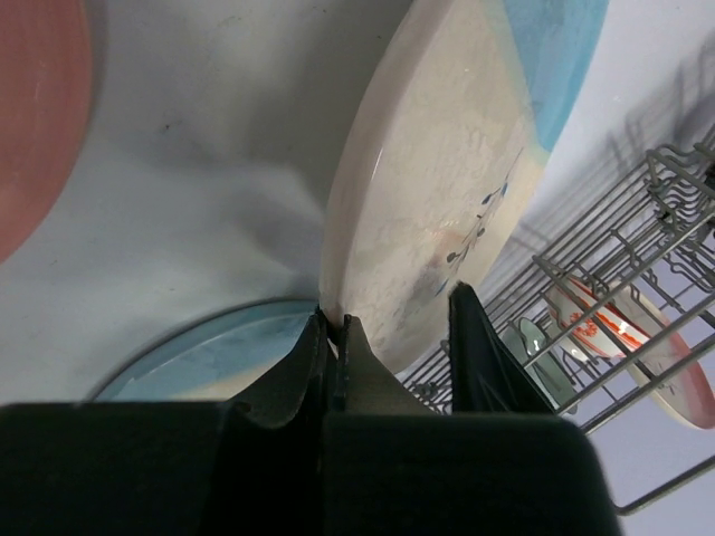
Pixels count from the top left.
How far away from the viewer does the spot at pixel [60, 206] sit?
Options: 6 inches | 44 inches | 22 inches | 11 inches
6 inches

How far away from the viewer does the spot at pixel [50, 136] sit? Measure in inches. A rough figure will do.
5 inches

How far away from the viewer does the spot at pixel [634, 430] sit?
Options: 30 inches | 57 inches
30 inches

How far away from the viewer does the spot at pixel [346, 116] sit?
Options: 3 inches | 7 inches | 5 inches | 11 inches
7 inches

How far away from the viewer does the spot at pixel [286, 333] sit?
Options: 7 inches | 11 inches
11 inches

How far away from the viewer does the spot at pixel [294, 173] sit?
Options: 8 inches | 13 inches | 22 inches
8 inches

